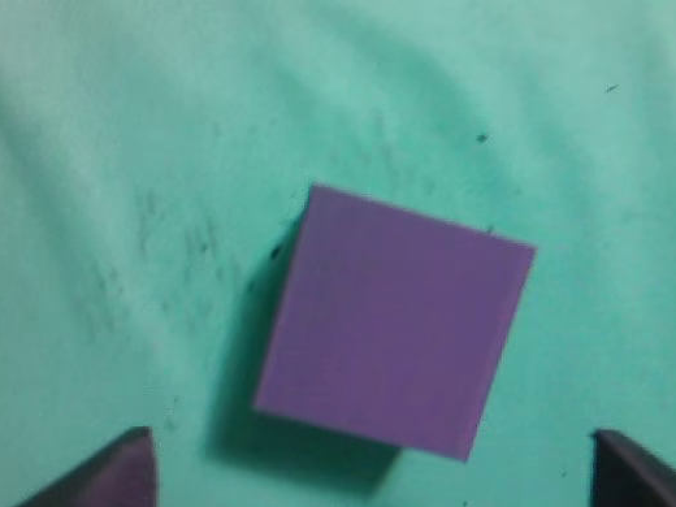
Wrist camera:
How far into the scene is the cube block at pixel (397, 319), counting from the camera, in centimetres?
14.9

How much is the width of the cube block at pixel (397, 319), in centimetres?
5.3

